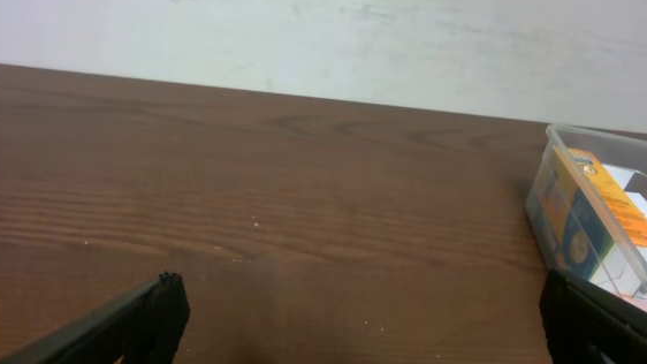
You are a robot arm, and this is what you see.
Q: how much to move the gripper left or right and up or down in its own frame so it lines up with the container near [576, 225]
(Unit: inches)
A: 7.5 inches to the right, 4.7 inches down
